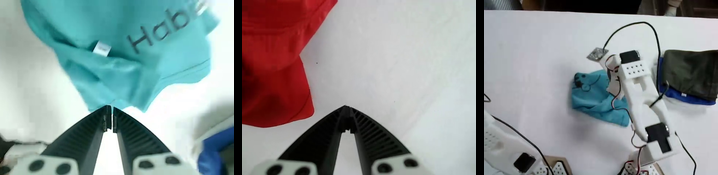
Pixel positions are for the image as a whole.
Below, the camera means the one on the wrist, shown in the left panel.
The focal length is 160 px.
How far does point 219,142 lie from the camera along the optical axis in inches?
7.38

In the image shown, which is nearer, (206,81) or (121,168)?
(206,81)

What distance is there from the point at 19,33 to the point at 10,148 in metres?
0.17

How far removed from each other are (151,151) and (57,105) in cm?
15.9

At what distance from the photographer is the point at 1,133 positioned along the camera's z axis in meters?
0.23

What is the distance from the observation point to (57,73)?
192mm

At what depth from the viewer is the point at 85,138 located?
94 millimetres

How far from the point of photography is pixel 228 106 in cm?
20.0

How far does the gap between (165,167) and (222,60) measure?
14.8cm

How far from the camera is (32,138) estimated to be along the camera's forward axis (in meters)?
0.24

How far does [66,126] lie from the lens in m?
0.23

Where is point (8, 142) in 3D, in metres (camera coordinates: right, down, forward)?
(-0.164, 0.082, 0.242)

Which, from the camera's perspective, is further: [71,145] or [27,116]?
[27,116]

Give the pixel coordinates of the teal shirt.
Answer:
(121, 54)

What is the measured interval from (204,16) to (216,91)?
8.9cm

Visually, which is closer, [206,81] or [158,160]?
[158,160]

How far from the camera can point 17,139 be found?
23.9cm

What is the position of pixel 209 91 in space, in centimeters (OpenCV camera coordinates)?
(10.3, 0.5, 19.2)
